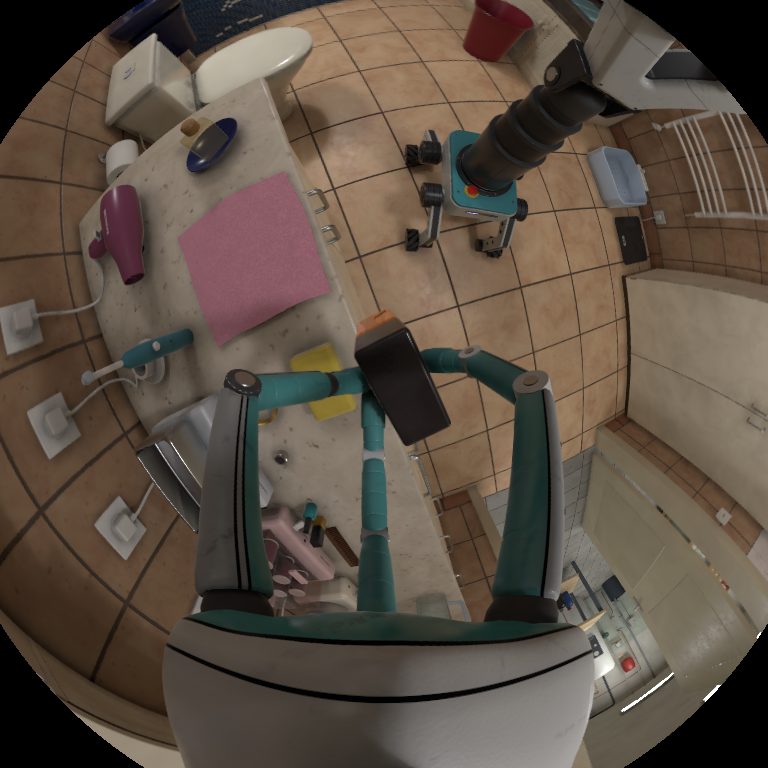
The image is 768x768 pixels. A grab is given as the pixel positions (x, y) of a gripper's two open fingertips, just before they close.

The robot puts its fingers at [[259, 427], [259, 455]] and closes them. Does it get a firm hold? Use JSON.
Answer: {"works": false, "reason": "misses"}

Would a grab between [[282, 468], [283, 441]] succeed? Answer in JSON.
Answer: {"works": true}

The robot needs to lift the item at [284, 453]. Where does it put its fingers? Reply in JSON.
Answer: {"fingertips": [[270, 448], [294, 460]]}

